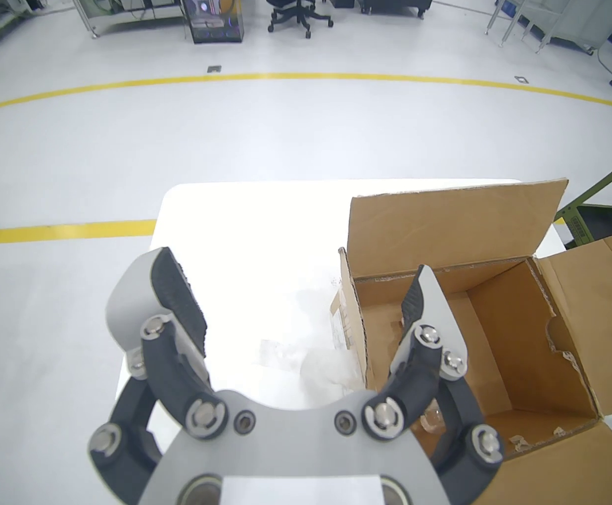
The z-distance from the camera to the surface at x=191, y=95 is one hundred seventy-eight centimetres.
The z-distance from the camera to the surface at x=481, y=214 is thirty centimetres.
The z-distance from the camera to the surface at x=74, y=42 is two hundred twenty centimetres.
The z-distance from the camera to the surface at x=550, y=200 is thirty centimetres.
